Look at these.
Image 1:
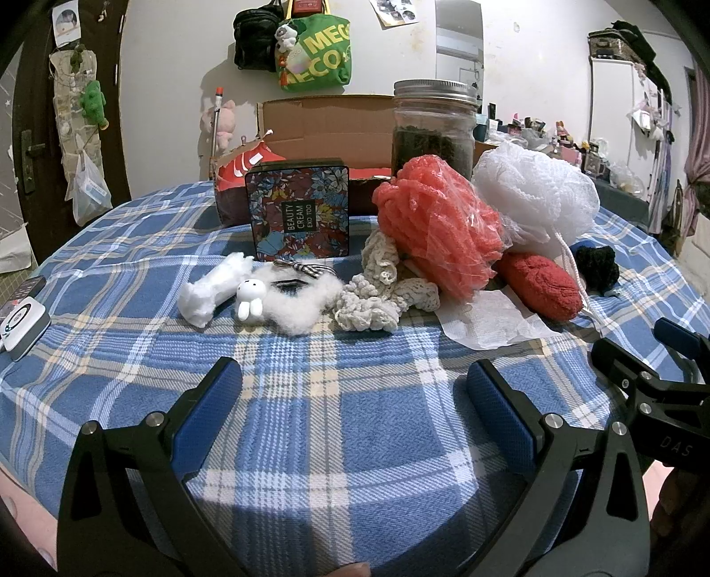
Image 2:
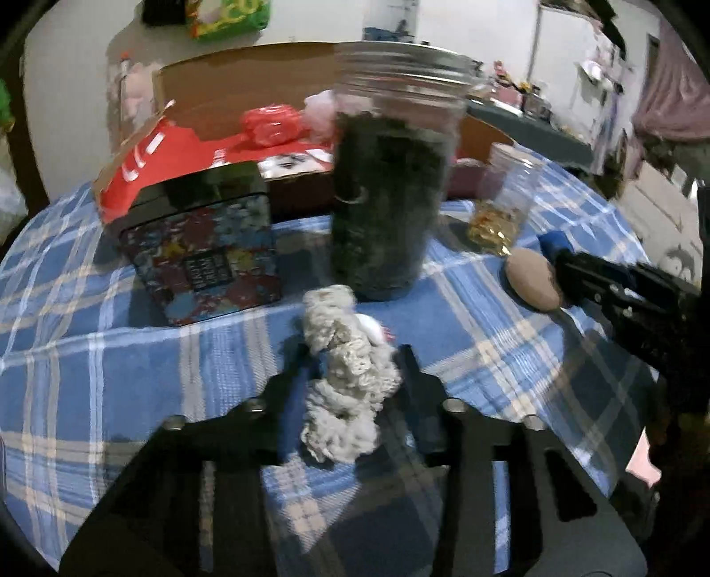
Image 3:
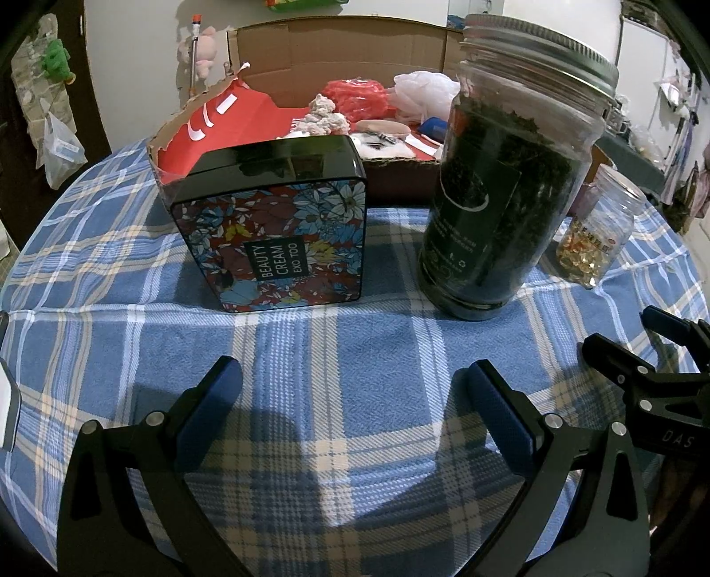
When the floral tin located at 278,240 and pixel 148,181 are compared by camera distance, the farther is pixel 148,181.
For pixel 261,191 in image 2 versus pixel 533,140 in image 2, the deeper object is pixel 533,140 in image 2.
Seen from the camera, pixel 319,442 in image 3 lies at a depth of 9.0cm.
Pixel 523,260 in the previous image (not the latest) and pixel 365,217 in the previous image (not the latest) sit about 12.9cm from each other.
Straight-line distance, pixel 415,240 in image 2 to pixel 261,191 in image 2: 7.3cm.
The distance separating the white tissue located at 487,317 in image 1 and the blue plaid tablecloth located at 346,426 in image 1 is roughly 8.7cm.
